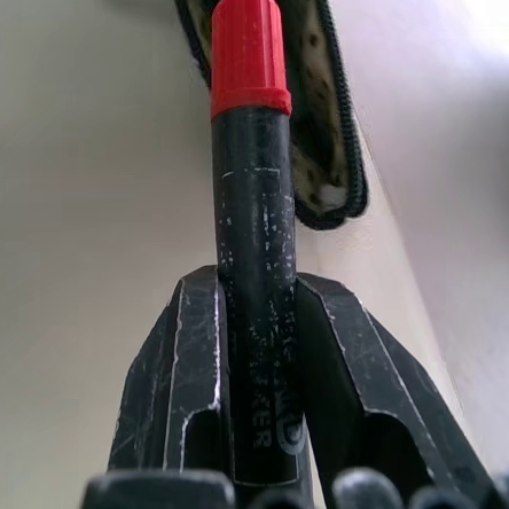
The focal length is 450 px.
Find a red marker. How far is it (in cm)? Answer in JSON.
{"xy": [251, 188], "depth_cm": 8.9}
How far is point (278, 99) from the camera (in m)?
0.093
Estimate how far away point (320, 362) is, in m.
0.071
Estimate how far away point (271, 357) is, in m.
0.081
